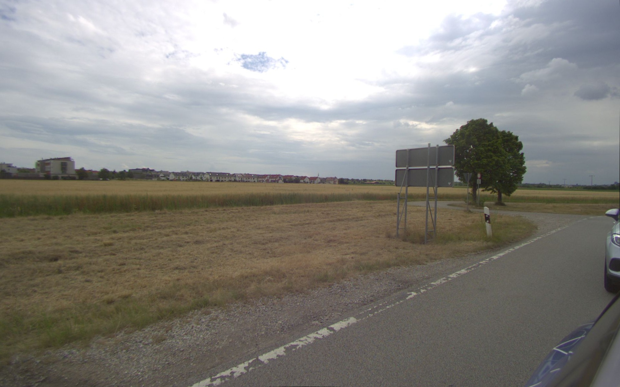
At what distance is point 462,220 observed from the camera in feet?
50.0

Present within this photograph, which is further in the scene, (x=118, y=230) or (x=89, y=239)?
(x=118, y=230)

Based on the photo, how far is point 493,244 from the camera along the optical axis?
8483 millimetres

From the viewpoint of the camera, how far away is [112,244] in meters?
8.42

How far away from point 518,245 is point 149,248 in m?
9.45

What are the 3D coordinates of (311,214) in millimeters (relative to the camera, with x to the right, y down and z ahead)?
(286, 1240, 16391)

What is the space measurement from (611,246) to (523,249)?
3.57 meters

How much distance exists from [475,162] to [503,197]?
61.4 feet

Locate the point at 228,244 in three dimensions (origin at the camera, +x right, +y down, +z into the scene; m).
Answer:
(-2.11, 1.44, 8.79)

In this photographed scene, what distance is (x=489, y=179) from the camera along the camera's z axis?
102 feet

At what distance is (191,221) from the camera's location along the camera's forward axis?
13.0 m

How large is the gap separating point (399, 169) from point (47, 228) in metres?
11.8

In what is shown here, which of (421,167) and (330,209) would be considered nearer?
(421,167)

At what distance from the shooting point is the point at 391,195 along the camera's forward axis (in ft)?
134

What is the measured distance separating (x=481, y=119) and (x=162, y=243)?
3184cm

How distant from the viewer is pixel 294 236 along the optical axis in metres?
10.5

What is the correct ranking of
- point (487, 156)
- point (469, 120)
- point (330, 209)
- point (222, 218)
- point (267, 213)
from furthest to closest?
point (469, 120) > point (487, 156) > point (330, 209) > point (267, 213) > point (222, 218)

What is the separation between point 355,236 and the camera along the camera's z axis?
10.6 meters

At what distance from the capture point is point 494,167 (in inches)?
1241

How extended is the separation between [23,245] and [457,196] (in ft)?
157

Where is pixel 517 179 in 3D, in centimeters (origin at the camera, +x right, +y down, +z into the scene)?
(2262, -106, 3431)

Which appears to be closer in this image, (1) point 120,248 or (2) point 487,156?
(1) point 120,248

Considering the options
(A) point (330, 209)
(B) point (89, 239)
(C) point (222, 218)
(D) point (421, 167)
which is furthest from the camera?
(A) point (330, 209)
